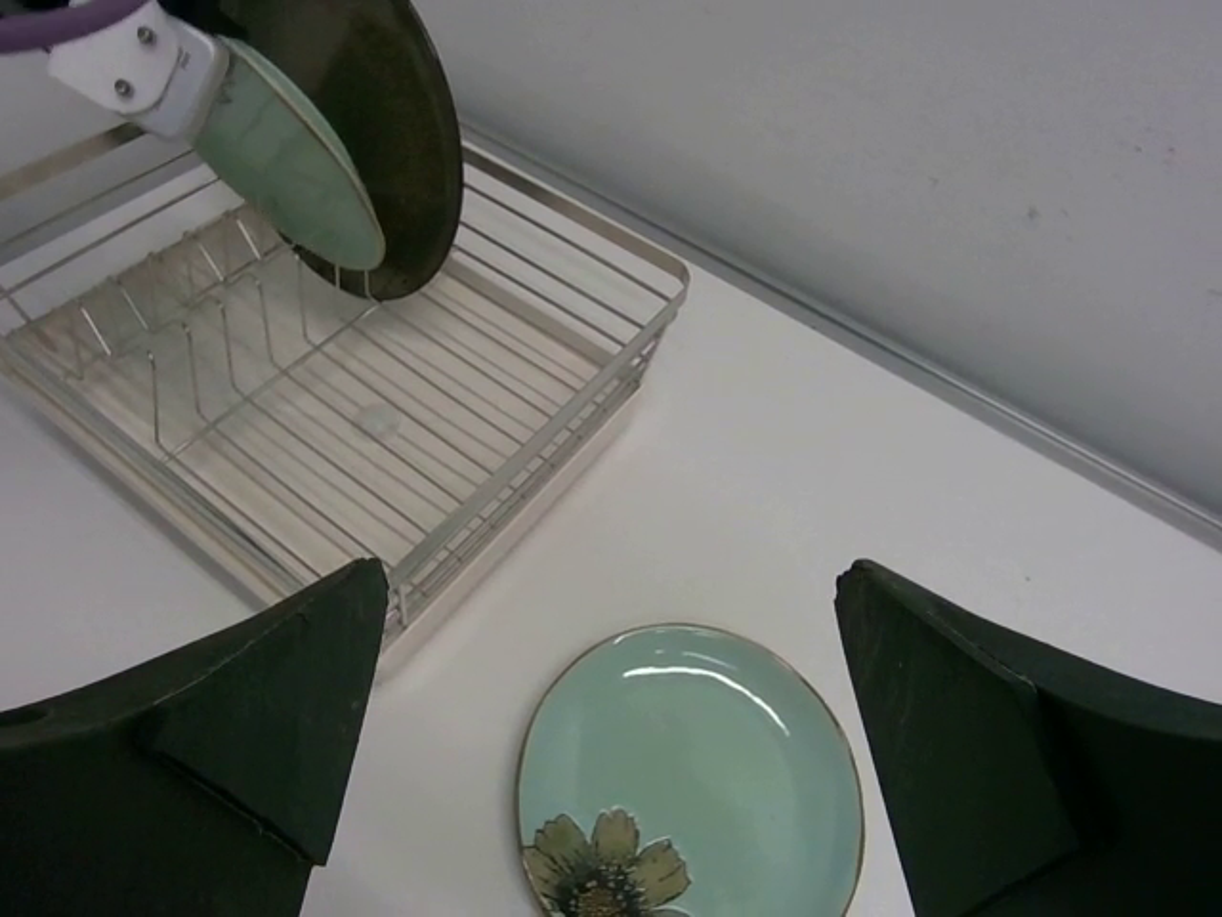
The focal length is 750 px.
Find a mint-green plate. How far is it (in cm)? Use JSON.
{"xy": [690, 784], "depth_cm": 43.4}
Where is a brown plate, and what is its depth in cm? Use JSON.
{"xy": [358, 56], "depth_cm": 42.7}
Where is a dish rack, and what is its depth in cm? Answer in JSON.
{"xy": [308, 425], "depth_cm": 53.8}
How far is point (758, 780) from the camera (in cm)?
43.7
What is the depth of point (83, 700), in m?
0.08
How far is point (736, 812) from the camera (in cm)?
42.7
